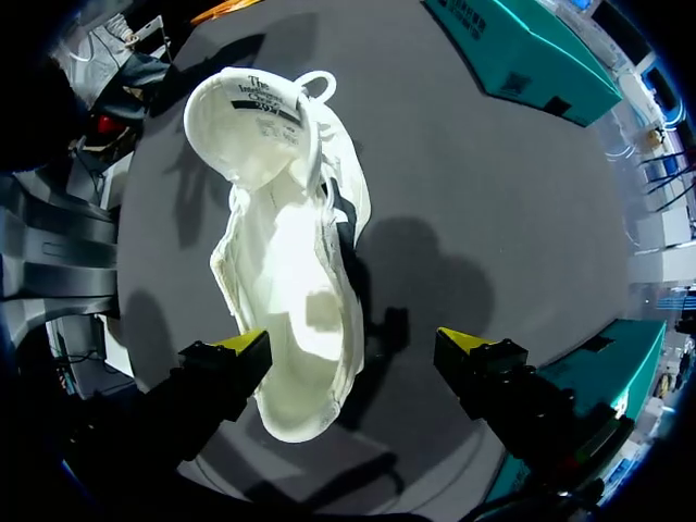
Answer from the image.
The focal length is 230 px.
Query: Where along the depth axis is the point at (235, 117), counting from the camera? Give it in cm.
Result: About 8.1cm
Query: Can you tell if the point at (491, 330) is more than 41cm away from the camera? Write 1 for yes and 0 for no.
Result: 0
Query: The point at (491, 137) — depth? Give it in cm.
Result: About 23.5cm
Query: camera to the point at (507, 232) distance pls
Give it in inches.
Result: About 8.7in
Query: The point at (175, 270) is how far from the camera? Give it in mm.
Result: About 228mm
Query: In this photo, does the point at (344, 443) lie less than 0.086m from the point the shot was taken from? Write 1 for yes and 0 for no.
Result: 0
